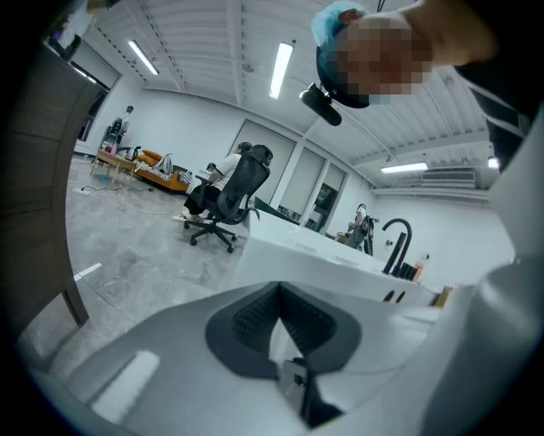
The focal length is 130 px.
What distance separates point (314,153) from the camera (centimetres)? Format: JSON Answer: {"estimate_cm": 335}
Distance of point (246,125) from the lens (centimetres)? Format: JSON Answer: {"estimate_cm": 292}
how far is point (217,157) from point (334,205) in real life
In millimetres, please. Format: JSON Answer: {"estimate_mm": 3516}
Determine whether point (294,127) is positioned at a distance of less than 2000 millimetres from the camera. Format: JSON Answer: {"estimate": false}
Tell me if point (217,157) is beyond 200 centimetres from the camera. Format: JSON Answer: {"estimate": true}
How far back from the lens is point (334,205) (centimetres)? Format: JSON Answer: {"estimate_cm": 364}
